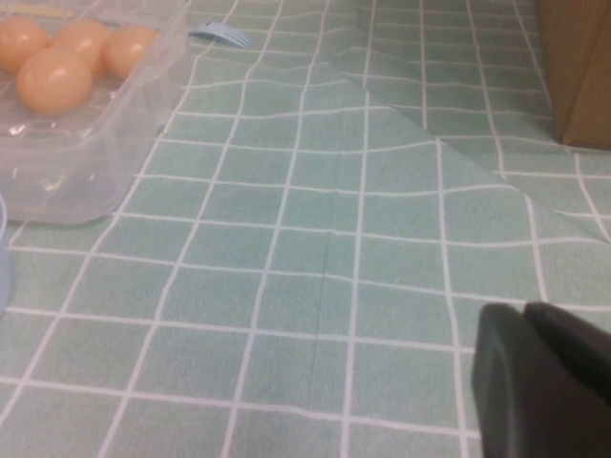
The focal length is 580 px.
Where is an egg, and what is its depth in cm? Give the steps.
Pixel: (53, 80)
Edges: (42, 51), (66, 112)
Apparent size = sqrt((66 - 42)^2 + (112 - 51)^2) = 66 px
Real size: about 4.5 cm
Depth = focal length * real size / apparent size = 580 * 4.5 / 66 = 39.5 cm
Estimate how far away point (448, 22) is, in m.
0.57
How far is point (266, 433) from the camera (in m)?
0.24
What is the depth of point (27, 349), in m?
0.27
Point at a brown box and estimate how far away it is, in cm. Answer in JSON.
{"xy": [576, 26], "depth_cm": 40.1}
